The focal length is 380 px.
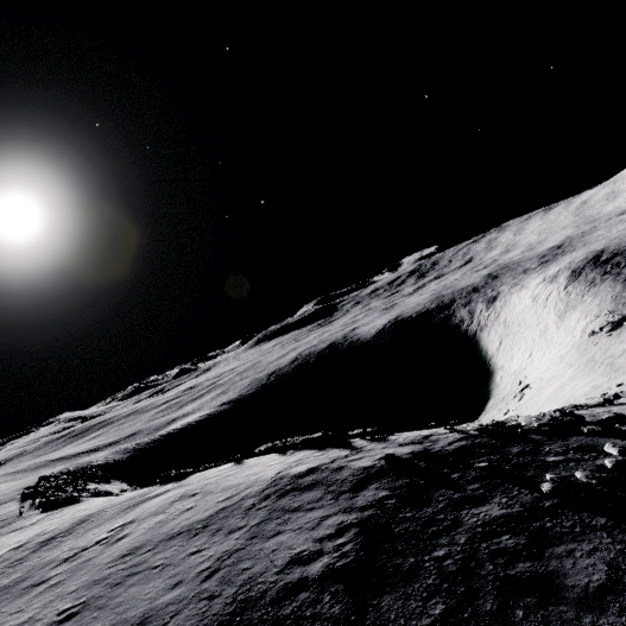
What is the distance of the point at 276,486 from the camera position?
1601cm

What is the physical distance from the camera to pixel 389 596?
9.16 meters

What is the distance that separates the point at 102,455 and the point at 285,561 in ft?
227

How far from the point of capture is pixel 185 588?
1119 centimetres

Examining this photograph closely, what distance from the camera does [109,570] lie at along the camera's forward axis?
1371 cm

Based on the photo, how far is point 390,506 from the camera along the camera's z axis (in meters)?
12.8

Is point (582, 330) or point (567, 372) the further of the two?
point (582, 330)

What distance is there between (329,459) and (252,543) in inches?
237

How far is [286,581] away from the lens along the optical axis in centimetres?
1037

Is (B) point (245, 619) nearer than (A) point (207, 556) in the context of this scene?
Yes

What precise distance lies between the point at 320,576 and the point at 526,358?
208ft

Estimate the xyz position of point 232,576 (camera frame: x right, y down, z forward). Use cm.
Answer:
(-238, 764, 1108)

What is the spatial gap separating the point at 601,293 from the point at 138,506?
6515 centimetres

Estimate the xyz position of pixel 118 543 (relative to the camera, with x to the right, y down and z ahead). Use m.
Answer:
(-8.26, 9.72, 15.87)

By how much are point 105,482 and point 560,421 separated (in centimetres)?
5600

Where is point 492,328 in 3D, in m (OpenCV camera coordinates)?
(35.61, 3.07, 77.84)

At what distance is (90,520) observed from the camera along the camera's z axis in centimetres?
2078

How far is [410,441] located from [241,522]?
8.77m

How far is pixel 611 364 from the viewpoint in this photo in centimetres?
4388

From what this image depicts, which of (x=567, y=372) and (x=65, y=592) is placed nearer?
(x=65, y=592)

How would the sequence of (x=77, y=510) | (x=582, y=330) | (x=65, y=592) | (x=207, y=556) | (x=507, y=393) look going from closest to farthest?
(x=207, y=556) → (x=65, y=592) → (x=77, y=510) → (x=582, y=330) → (x=507, y=393)

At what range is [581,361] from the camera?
164 ft

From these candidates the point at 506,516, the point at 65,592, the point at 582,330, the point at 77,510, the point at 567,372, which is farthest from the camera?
the point at 582,330
